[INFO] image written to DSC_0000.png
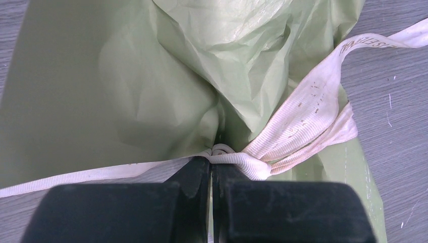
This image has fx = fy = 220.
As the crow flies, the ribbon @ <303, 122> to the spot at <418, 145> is 248 millimetres.
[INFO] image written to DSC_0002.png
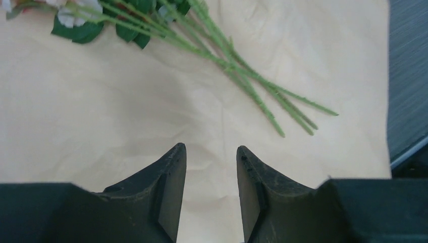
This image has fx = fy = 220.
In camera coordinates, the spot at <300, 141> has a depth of 324 millimetres.
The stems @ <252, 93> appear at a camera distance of 299 millimetres.
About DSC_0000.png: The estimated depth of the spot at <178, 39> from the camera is 95 millimetres.
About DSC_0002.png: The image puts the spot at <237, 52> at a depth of 299 millimetres.
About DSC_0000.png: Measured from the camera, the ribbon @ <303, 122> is 115 millimetres away.
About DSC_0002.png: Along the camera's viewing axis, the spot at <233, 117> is 300 millimetres out.
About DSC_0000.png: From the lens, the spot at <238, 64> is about 96 millimetres away.
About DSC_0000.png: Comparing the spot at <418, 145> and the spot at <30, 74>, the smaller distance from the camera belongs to the spot at <30, 74>.
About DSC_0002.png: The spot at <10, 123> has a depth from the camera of 244 millimetres.
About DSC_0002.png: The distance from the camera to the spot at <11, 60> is 243 millimetres.
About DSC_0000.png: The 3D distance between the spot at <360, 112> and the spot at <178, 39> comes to 215 millimetres.
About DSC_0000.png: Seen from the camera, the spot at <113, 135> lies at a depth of 149 millimetres.
